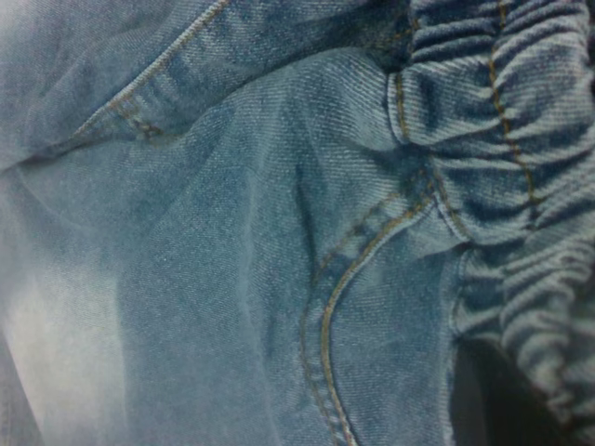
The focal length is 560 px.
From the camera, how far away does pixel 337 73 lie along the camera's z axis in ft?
0.495

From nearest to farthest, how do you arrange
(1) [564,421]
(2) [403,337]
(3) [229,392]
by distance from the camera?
1. (1) [564,421]
2. (2) [403,337]
3. (3) [229,392]

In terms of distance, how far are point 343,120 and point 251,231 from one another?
0.057 metres

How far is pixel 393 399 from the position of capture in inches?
6.60

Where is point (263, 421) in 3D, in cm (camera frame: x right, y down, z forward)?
(-1.1, 7.1, 21.0)

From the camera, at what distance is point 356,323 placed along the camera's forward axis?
0.561 ft

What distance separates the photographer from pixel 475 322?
14.1cm

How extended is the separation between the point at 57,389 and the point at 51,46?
0.626 ft

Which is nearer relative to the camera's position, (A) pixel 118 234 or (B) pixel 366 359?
(B) pixel 366 359

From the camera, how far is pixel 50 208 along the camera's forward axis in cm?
30.0

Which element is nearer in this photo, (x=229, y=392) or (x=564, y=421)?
(x=564, y=421)

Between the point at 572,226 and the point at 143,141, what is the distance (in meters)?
0.165

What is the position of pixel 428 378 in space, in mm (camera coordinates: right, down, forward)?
(38, 42, 158)

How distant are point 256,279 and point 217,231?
26 mm

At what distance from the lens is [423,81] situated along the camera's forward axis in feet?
0.429

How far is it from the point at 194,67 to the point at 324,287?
8.8cm

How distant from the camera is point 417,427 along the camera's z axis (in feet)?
0.535

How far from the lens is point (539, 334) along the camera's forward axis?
123 mm

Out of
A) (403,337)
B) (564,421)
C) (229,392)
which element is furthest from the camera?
(229,392)

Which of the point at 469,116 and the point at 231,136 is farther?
the point at 231,136

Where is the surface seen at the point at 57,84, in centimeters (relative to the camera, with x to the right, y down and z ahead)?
(-10.6, -6.5, 25.7)

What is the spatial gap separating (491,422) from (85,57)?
0.711ft

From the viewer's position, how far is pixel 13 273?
0.337 meters
